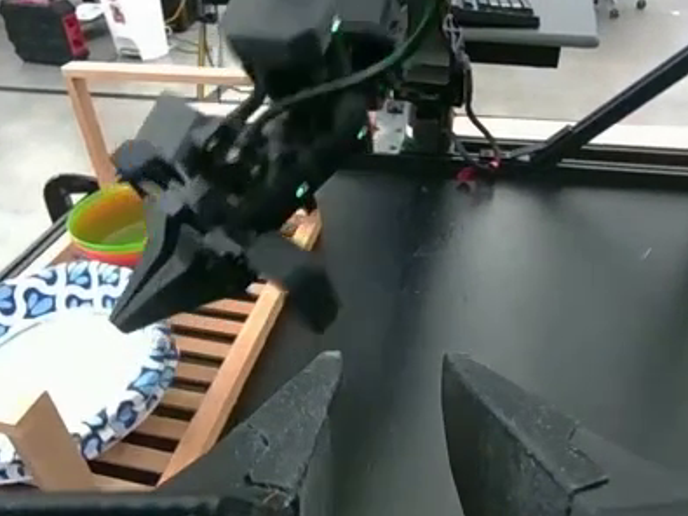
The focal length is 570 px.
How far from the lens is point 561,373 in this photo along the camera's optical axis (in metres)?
0.443

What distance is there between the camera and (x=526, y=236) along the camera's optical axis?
1.938 ft

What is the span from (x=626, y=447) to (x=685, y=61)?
0.424 meters

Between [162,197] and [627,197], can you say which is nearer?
[162,197]

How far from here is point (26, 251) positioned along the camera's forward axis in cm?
58.0

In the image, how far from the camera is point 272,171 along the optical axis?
1.133 feet

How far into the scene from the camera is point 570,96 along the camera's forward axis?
2958 millimetres

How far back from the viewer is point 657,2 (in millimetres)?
4163

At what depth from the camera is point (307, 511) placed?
0.064 m

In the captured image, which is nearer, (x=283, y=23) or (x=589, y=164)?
(x=283, y=23)

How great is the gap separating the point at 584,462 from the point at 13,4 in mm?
4642

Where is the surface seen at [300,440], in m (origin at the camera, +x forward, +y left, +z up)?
(0.069, 0.005, -0.022)

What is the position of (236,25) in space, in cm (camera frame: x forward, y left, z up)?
(30.9, 5.9, 12.6)

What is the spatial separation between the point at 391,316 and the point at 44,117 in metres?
3.303

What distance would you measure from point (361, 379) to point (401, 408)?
4.1cm

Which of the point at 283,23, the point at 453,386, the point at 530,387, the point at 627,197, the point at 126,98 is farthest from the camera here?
the point at 126,98

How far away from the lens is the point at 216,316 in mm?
507

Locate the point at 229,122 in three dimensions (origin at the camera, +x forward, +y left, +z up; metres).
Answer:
(0.306, 0.062, 0.073)

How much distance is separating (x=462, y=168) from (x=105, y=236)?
41.5 centimetres

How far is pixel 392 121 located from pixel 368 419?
0.481 m

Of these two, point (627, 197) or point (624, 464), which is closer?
point (624, 464)

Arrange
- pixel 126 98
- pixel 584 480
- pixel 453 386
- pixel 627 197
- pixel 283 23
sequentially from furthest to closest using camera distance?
pixel 126 98 > pixel 627 197 > pixel 283 23 > pixel 453 386 > pixel 584 480

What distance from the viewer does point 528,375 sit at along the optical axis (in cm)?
44.2
